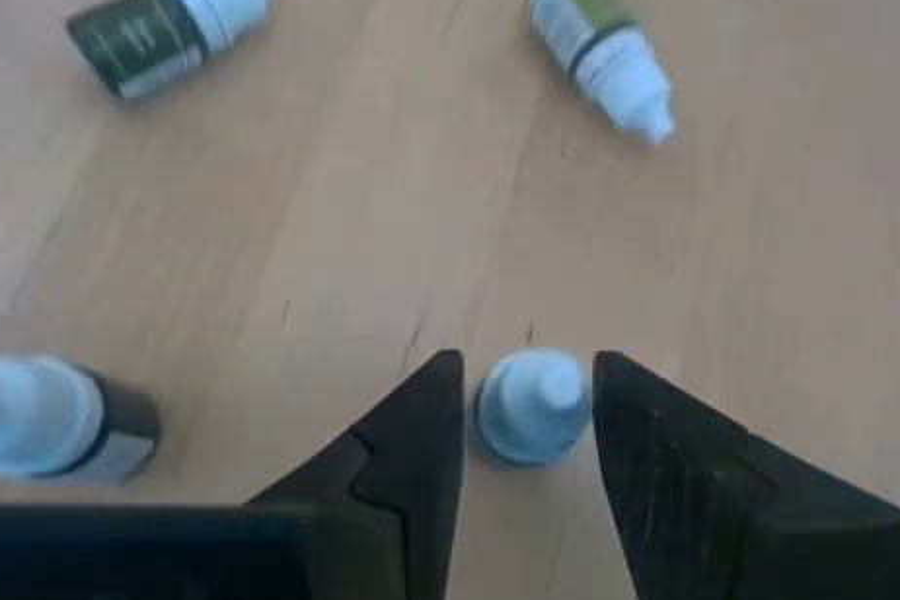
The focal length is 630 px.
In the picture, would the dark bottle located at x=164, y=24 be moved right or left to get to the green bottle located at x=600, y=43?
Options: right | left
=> right
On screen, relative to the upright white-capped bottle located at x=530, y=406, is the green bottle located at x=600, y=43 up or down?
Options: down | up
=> up
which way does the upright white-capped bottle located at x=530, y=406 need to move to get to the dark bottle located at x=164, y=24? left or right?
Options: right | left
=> left
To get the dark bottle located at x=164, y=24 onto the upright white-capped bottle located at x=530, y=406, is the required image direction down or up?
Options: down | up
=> down
